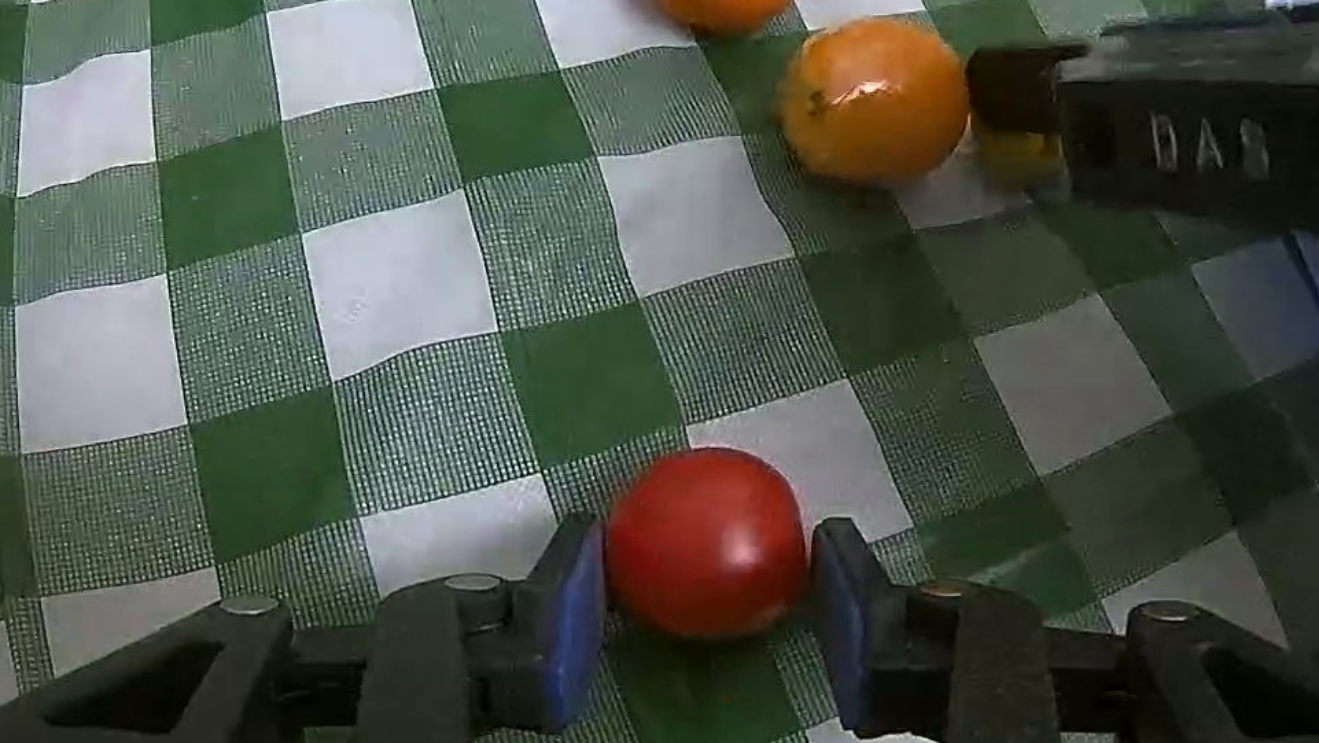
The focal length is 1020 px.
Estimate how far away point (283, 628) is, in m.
0.09
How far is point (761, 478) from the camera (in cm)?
15.2
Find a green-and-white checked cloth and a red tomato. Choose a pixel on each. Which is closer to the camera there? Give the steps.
Green-and-white checked cloth: pixel (412, 144), depth ~ 20.2 cm
Red tomato: pixel (708, 540), depth ~ 14.3 cm
Comparison: 14.3 < 20.2
Closer: red tomato
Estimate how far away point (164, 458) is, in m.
0.16
